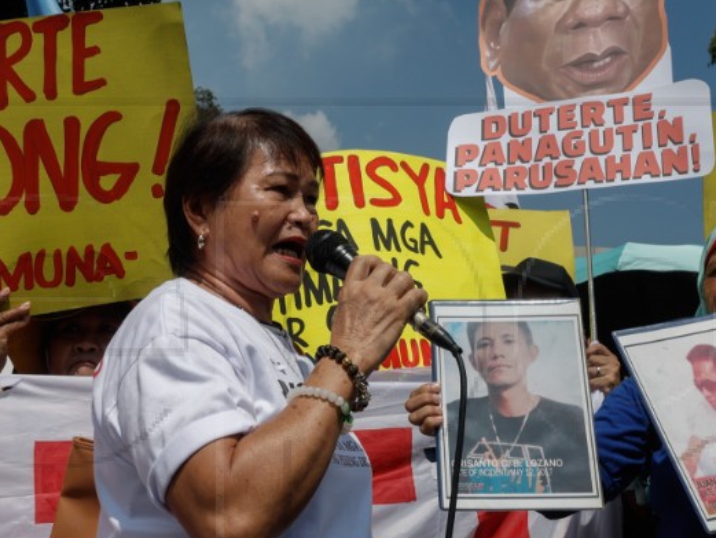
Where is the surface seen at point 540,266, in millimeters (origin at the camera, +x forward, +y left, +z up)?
(3519, -643, 10)

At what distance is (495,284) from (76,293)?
1.33 meters

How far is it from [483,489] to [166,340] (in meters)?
0.81

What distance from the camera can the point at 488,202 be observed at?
13.2 ft

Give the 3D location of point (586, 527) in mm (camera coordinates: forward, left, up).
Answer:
(2743, -625, -709)

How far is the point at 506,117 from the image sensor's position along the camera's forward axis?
123 inches

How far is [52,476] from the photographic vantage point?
2504 mm

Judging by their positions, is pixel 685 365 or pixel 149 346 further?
pixel 685 365

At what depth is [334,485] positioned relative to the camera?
1428mm

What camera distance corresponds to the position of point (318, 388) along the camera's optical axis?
1331 millimetres

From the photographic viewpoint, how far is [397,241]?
3260 millimetres

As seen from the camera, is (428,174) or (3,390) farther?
(428,174)

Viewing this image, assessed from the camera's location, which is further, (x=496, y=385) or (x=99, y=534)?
(x=496, y=385)

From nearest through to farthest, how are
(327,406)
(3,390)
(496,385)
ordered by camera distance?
(327,406), (496,385), (3,390)

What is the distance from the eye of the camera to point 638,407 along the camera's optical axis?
2.19m

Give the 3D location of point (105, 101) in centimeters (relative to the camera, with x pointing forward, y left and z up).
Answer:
(273, 69, 46)

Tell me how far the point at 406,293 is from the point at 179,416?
398mm

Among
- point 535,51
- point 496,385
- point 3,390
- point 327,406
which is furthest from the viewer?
point 535,51

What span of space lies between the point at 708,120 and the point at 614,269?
217 cm

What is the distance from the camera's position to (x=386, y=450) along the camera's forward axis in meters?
2.77

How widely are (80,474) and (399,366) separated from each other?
4.61 feet

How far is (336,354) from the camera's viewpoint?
1.39m

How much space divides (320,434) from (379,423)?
1.51m
